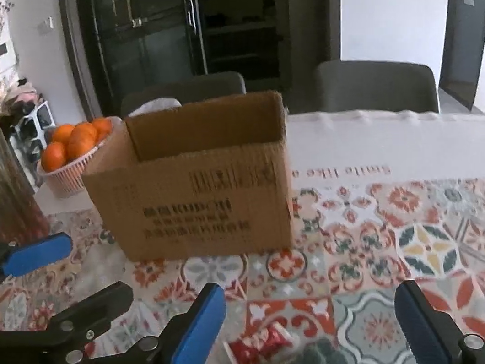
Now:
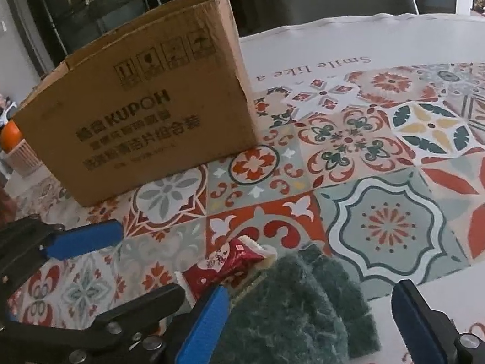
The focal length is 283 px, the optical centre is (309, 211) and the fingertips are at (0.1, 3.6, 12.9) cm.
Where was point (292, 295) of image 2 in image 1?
out of view
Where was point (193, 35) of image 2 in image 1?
[260, 167]
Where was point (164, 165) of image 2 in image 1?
[213, 248]
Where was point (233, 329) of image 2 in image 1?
out of view
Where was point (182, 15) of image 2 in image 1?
[254, 150]
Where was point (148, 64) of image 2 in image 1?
[219, 179]
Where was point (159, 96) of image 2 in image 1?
[222, 203]
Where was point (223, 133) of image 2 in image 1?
[266, 236]
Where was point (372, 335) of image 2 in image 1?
out of view
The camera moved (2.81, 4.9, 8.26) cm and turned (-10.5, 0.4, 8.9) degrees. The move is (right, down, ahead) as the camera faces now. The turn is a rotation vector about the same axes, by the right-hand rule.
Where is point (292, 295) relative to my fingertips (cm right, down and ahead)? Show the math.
In image 1: out of view, so can't triangulate
Estimated depth ≈ 14.6 cm
Right of the camera ≈ -0.9 cm
Down from the camera ≈ 4.5 cm
Offset = (right, down, depth) - fingertips = (-0.9, 4.5, 14.6) - (0.1, 3.6, 12.9) = (-1.0, 0.9, 1.7) cm
Between the fingers? maybe
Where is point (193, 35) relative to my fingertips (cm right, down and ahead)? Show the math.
In image 1: (260, 167)
Lens distortion: too large to triangulate
Estimated depth ≈ 16.4 cm
Right of the camera ≈ -8.4 cm
Down from the camera ≈ -12.8 cm
Offset = (right, down, depth) - fingertips = (-8.4, -12.8, 16.4) - (0.1, 3.6, 12.9) = (-8.5, -16.4, 3.5) cm
Between the fingers? no
